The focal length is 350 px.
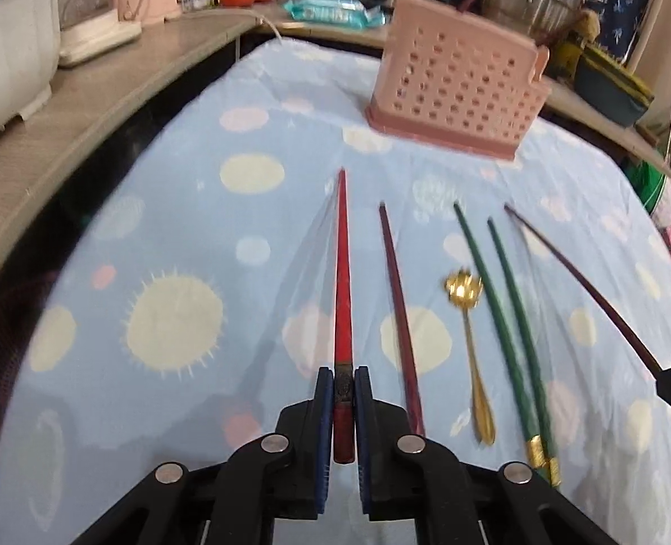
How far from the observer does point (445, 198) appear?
0.942ft

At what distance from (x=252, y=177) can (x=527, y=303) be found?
0.773 feet

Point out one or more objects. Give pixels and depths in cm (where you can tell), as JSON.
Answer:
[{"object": "wooden counter", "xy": [62, 135]}, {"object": "bright red chopstick", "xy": [342, 280]}, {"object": "dark red chopstick", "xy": [400, 316], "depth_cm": 21.1}, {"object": "gold spoon", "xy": [474, 360], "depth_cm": 20.1}]

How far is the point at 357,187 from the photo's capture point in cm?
27.5

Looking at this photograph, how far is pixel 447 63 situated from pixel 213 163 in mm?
230

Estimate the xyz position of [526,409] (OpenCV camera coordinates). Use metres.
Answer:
(0.120, 0.085, 0.181)

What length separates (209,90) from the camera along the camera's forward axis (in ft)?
1.15

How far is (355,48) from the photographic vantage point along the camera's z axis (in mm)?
551

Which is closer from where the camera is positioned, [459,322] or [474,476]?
[474,476]

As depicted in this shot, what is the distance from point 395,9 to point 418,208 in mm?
198

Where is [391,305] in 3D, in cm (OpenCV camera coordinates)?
(3.6, 2.1, 21.6)

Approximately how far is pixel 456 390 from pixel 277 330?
0.11 meters

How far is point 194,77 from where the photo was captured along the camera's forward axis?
1.246 feet

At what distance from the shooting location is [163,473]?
0.06 metres

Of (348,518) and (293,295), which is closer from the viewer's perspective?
(348,518)

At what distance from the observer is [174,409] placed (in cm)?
15.7

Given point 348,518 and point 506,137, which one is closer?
point 348,518

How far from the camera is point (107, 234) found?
0.21 meters
